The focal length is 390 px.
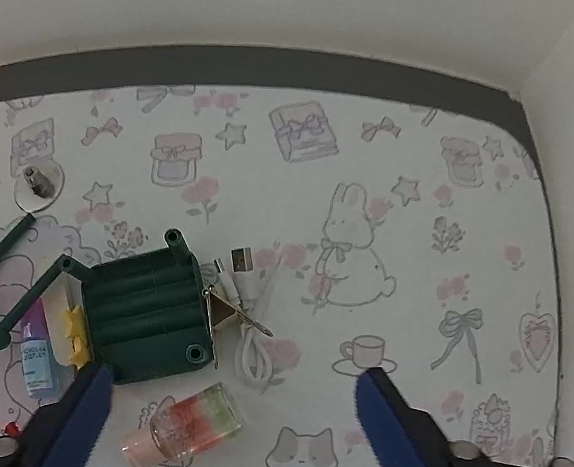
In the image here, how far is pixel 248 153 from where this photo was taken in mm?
241

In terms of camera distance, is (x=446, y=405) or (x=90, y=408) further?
(x=446, y=405)

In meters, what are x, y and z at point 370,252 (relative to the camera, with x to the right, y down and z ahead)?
(0.049, 0.010, 0.222)

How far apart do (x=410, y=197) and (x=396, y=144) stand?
4.0 centimetres

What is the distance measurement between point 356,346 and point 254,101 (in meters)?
0.173

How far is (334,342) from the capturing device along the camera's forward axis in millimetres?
201

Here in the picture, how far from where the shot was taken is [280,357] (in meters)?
0.197

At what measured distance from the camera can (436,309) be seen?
0.694 feet

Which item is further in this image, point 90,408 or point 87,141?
point 87,141

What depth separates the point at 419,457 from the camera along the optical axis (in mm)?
71

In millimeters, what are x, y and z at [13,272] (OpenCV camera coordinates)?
(-175, 21, 203)

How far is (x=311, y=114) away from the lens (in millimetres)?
257

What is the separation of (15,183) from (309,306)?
0.722ft

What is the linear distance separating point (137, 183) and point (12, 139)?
0.126m

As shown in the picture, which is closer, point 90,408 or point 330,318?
point 90,408

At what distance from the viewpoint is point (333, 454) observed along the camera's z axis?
0.587 ft

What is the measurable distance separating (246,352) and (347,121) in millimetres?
164

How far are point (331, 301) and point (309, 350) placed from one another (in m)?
0.029

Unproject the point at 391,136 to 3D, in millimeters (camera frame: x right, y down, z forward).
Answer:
(73, -67, 255)

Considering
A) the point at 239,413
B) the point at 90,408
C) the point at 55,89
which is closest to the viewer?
the point at 90,408

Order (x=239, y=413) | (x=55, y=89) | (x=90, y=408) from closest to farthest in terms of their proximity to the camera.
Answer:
(x=90, y=408), (x=239, y=413), (x=55, y=89)

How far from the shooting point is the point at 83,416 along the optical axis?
0.081 meters

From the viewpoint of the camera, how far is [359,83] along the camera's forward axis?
27.2 cm
